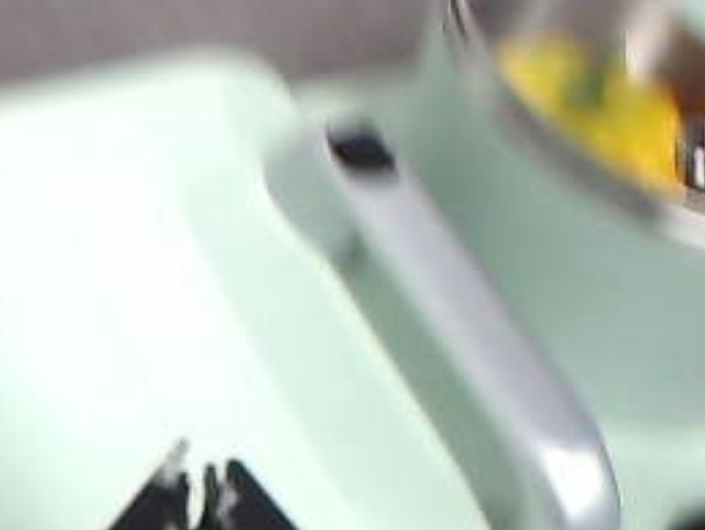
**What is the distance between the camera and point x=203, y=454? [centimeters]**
31.7 cm

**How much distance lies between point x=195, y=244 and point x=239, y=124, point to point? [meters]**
0.055 m

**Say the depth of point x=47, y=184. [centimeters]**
36.2 cm

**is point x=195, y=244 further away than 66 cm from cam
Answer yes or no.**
no

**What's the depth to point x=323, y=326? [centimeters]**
35.3 cm

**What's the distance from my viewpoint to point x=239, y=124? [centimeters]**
39.7 cm

